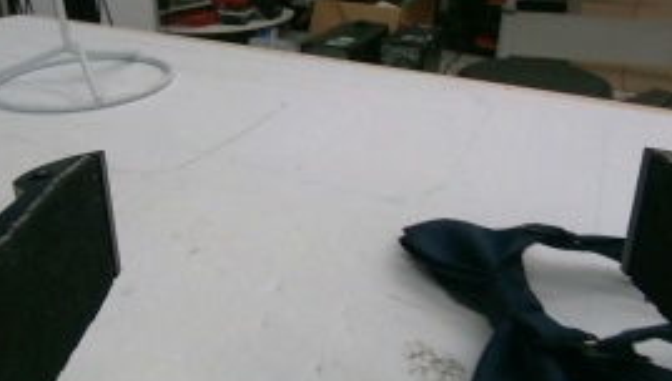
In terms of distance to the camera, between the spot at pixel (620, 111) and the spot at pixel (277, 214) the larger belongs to the spot at pixel (620, 111).
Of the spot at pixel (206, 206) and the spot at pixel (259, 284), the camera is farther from the spot at pixel (206, 206).
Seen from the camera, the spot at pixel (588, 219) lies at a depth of 10.1 inches.
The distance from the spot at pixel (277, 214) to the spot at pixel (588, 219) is 5.7 inches.
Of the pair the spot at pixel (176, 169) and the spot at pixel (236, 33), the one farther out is the spot at pixel (236, 33).
